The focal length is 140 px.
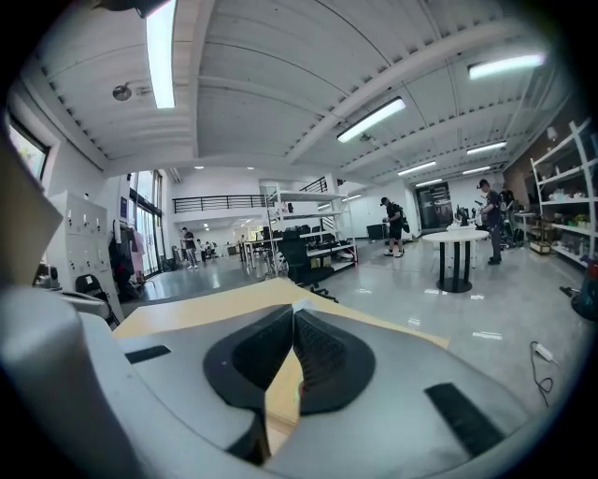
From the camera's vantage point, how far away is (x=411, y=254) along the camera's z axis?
3068 mm

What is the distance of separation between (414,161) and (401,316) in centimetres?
445.6

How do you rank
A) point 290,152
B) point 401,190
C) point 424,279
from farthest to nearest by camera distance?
point 401,190, point 290,152, point 424,279

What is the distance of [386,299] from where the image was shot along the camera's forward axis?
1.606 metres

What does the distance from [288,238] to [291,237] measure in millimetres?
72

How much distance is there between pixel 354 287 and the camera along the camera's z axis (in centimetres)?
215.4

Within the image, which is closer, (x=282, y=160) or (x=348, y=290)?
(x=348, y=290)

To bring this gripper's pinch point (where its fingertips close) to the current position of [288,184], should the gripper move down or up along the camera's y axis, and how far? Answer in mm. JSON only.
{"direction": "up", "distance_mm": 2052}

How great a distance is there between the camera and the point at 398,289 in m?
1.754

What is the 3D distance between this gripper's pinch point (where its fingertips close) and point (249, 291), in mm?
830

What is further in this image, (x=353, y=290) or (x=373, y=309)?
(x=353, y=290)

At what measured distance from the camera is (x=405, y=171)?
322.1cm

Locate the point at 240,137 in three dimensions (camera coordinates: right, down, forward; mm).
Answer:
(-945, -1698, 1961)

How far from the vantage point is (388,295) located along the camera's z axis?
1.695 metres

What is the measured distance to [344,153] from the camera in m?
2.994

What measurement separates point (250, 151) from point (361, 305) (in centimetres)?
319.9

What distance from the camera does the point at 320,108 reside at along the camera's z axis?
1575 mm

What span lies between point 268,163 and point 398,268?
3.450 metres

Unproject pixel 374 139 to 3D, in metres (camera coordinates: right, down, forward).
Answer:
(1.400, -1.799, 2.067)

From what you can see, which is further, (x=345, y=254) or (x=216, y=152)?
(x=345, y=254)

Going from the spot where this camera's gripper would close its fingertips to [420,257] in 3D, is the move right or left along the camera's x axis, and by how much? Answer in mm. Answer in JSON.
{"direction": "right", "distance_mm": 2925}

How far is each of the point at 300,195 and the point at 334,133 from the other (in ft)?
4.512

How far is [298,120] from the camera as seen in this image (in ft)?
5.966

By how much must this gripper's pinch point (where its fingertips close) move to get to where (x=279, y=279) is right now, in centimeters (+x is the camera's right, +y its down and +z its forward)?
(-12.0, 24.2, 89.2)

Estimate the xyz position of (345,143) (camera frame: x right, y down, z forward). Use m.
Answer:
(1.011, -2.006, 2.558)

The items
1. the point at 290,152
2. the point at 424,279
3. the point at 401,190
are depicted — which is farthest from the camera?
the point at 401,190

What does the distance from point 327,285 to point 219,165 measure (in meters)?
2.965
